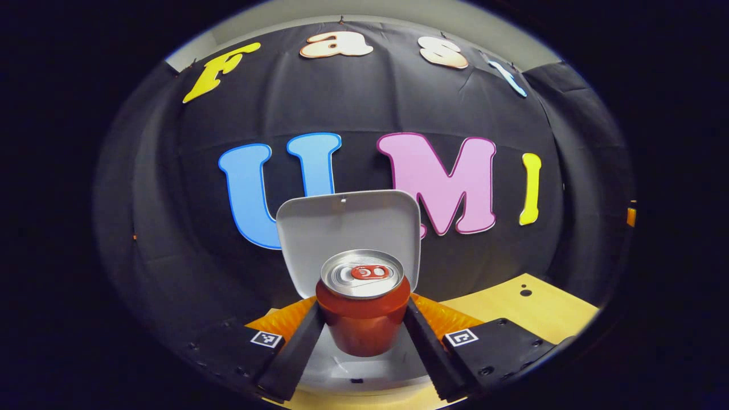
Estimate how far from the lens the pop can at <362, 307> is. 9.0 cm
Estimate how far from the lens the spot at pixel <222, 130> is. 34.6 cm
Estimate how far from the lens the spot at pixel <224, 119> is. 34.0 cm
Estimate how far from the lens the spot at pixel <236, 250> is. 42.8 cm
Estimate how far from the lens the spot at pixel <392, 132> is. 39.6 cm
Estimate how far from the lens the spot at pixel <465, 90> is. 38.7 cm
